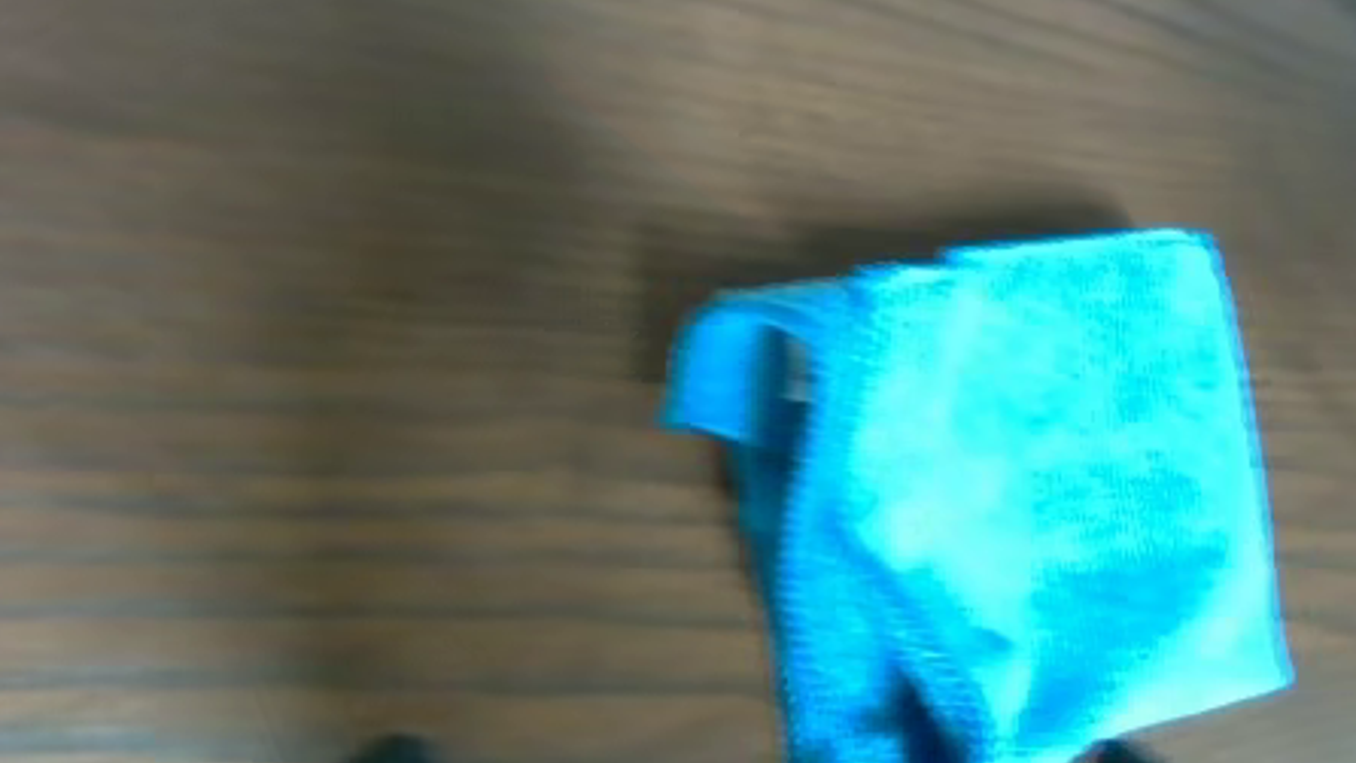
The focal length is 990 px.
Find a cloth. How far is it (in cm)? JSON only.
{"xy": [977, 408], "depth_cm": 22.9}
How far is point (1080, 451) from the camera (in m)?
0.24
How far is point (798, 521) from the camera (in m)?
0.21
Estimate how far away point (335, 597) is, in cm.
20.0
